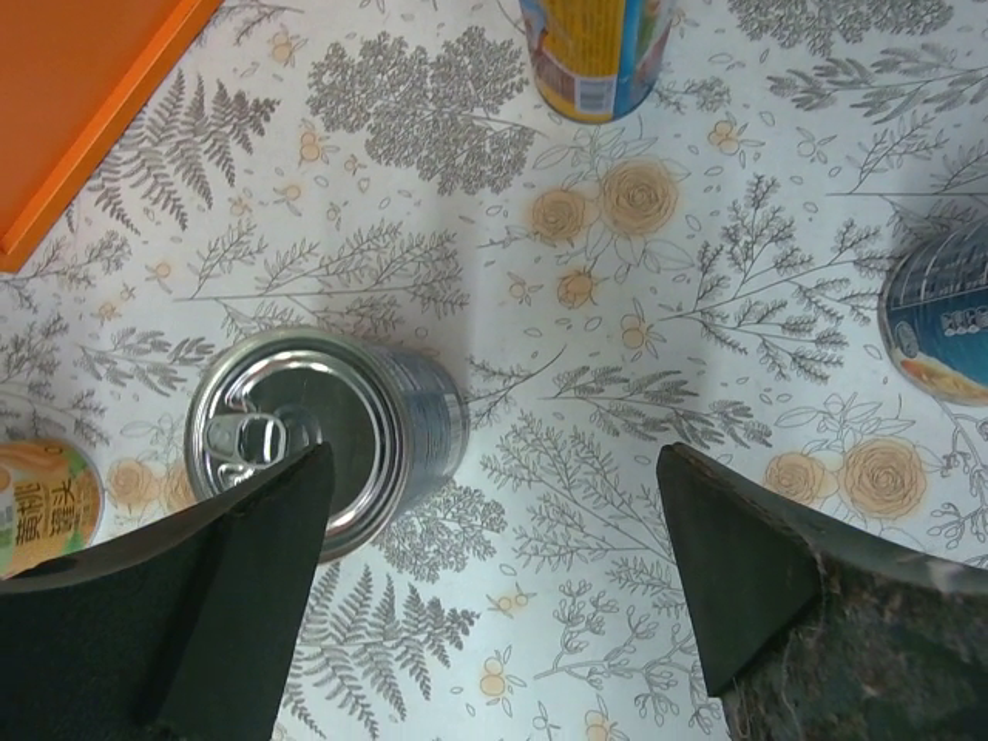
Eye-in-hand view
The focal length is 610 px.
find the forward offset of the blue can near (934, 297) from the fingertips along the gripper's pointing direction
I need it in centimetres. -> 10.0 centimetres
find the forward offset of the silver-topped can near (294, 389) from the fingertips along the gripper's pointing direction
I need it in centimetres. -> 5.4 centimetres
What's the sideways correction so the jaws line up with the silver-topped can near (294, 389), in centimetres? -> left 7.3 centimetres
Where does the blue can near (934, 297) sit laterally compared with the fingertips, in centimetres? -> right 17.8 centimetres
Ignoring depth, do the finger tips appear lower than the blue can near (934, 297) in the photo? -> yes
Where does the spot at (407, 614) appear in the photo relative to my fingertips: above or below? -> below
